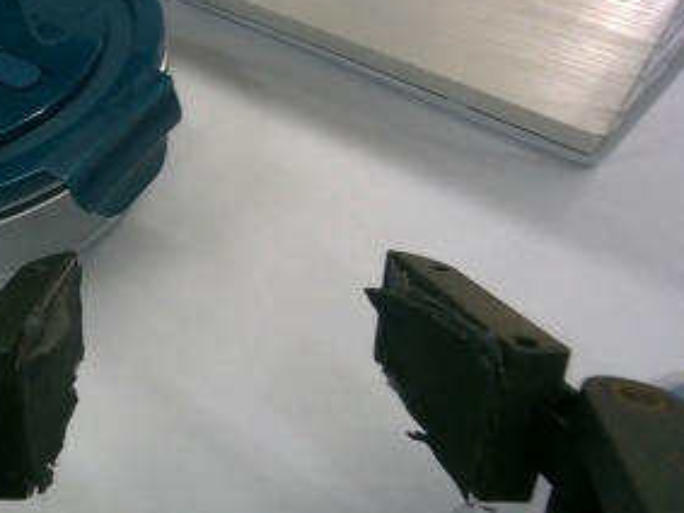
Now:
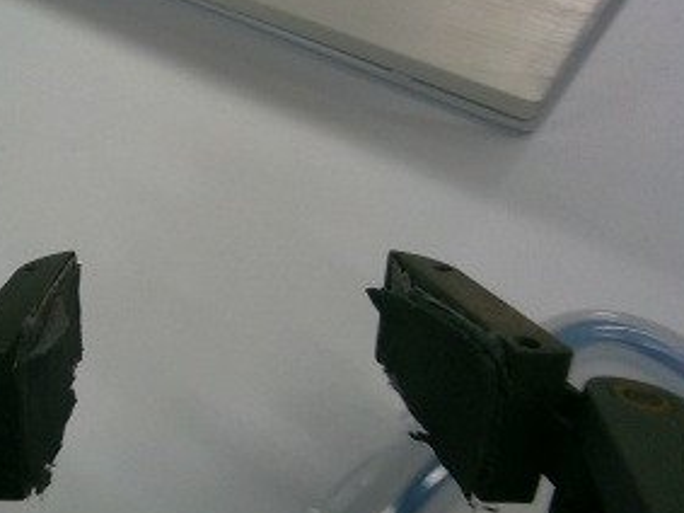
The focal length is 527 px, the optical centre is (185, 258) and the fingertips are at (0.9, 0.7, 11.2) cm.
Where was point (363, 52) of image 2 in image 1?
[417, 78]
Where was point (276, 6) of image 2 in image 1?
[327, 29]
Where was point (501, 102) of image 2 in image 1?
[562, 134]
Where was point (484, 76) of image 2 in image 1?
[544, 107]
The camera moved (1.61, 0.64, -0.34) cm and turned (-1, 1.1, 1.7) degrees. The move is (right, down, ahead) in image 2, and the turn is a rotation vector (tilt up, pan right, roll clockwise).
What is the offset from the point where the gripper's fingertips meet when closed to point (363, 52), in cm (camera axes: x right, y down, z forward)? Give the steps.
Match in image 1: (417, 78)
Lens distortion: small
Without the rotation = (417, 78) rotated by (1, -1.1, -1.7) degrees = (401, 63)
Parallax in x = 401 − 363 = 38 px
Pixels from centre = 401 − 185 = 216 px
Depth = (focal length × move right − pixels from centre × move ahead) ÷ parallax = (527 × 1.61 − 216 × (-0.34)) ÷ 38 = (848.47 − (-73.44)) ÷ 38 = 921.91 ÷ 38 = 24.3 cm
Right of the camera = (x − centre x) × depth ÷ focal length = (363 − 185) × 24.3 ÷ 527 = 8.2 cm
Down from the camera = (y − centre y) × depth ÷ focal length = (52 − 258) × 24.3 ÷ 527 = -9.5 cm
From the fingertips = (right, down, depth) − fingertips = (8.2, -9.5, 24.3) − (0.9, 0.7, 11.2) = (7.3, -10.2, 13.1) cm
Between the fingers? no
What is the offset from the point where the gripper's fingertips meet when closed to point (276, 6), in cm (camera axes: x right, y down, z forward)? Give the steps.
Match in image 1: (327, 29)
Lens distortion: small
Without the rotation = (327, 29) rotated by (1, -1.1, -1.7) degrees = (310, 15)
Parallax in x = 310 − 276 = 34 px
Pixels from centre = 310 − 185 = 125 px
Depth = (focal length × move right − pixels from centre × move ahead) ÷ parallax = (527 × 1.61 − 125 × (-0.34)) ÷ 34 = (848.47 − (-42.5)) ÷ 34 = 890.97 ÷ 34 = 26.2 cm
Right of the camera = (x − centre x) × depth ÷ focal length = (276 − 185) × 26.2 ÷ 527 = 4.5 cm
Down from the camera = (y − centre y) × depth ÷ focal length = (6 − 258) × 26.2 ÷ 527 = -12.5 cm
From the fingertips = (right, down, depth) − fingertips = (4.5, -12.5, 26.2) − (0.9, 0.7, 11.2) = (3.6, -13.2, 15.0) cm
Between the fingers? no
